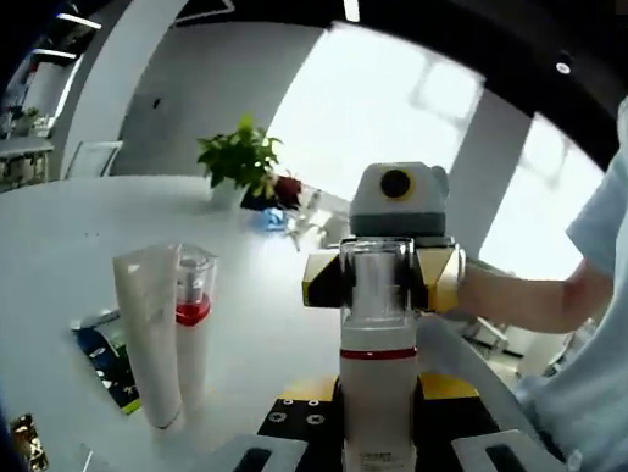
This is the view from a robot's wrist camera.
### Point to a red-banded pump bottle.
(193, 329)

